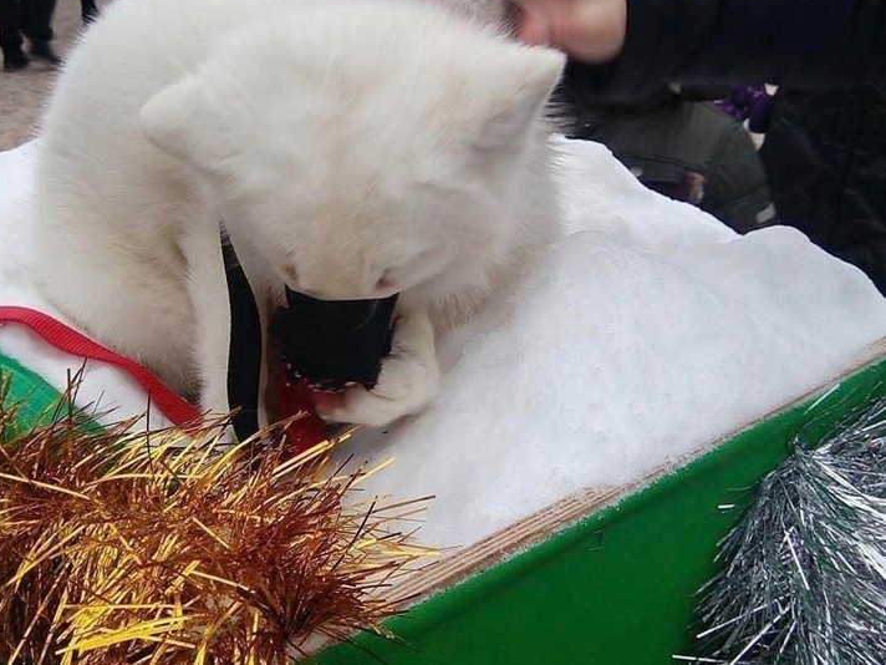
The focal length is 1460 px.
camera-to-white arctic fox distance - 955 mm
